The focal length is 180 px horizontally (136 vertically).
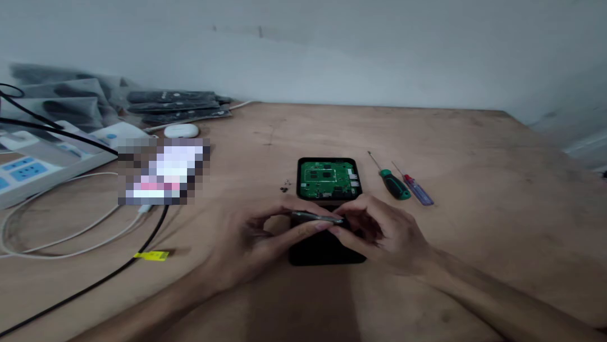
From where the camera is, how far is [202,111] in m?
0.424

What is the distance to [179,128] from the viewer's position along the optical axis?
15.34 inches

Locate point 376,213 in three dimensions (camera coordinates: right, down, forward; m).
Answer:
(0.077, 0.059, 0.176)

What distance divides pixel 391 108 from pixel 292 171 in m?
0.398

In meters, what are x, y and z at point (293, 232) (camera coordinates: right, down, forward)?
(-0.010, 0.083, 0.179)

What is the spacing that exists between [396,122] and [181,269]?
1.855ft

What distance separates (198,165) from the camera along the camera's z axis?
1.219 ft

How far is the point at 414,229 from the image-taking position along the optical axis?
0.170m

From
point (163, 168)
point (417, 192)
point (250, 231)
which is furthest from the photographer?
point (163, 168)

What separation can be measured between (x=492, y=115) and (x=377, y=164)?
1.610 feet

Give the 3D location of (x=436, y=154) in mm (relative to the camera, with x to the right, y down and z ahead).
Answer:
(302, -51, 371)

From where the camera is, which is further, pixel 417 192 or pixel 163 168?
pixel 163 168

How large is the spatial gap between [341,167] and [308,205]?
18.2cm

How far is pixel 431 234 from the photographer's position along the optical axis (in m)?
0.253

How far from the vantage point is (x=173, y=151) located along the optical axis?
34.2cm

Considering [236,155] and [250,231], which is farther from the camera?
[236,155]

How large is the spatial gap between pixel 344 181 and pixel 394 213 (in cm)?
14.3

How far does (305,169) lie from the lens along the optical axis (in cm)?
33.3

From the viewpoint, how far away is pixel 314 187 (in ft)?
1.003

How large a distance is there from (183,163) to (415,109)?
61.1cm

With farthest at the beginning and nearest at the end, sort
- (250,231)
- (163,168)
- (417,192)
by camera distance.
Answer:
(163,168)
(417,192)
(250,231)

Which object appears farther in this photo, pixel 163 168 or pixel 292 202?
pixel 163 168

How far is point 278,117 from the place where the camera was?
1.489 feet
